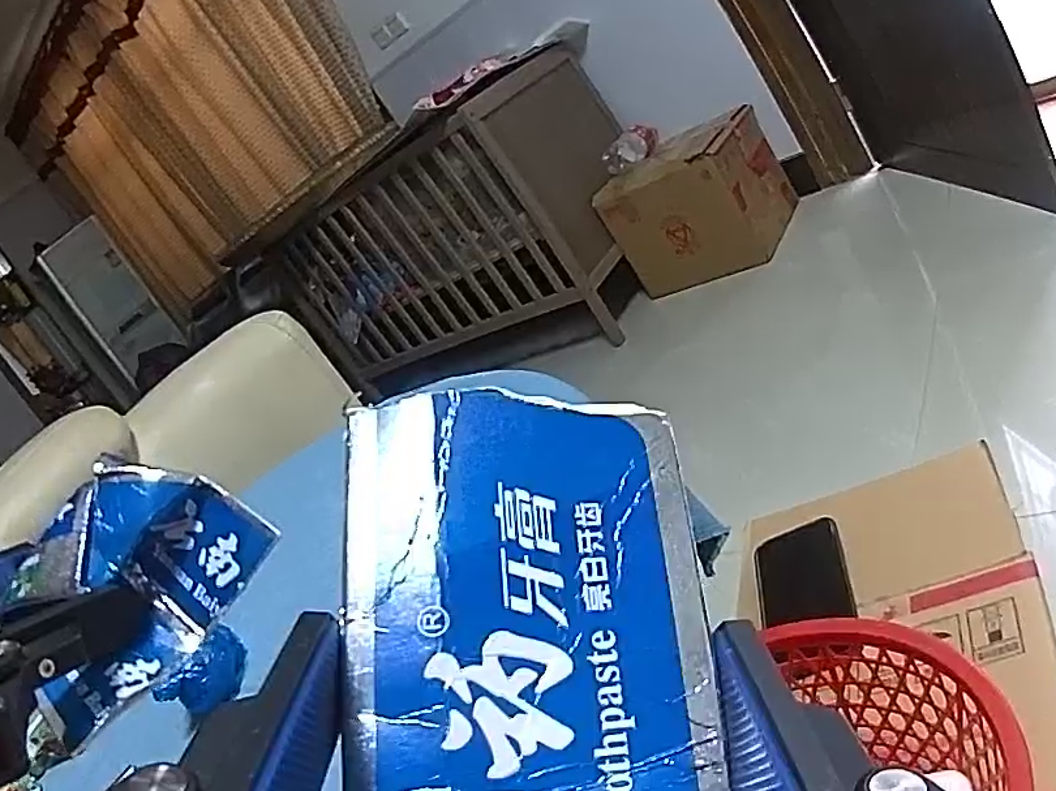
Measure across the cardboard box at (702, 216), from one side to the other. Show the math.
Real span ≈ 41.4 cm
Edges: (666, 144), (730, 272)
Span in the image = √((730 − 666)² + (272 − 144)²) = 143 px
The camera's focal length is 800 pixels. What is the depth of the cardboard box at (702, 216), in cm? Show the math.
Distance = focal length × real span ÷ span in the image = 800 × 41.4 ÷ 143 = 231.6 cm
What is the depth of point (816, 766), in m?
0.084
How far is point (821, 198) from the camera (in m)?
2.309
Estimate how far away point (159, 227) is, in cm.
407.8
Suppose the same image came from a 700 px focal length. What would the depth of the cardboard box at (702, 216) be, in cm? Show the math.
Distance = focal length × real span ÷ span in the image = 700 × 41.4 ÷ 143 = 202.7 cm
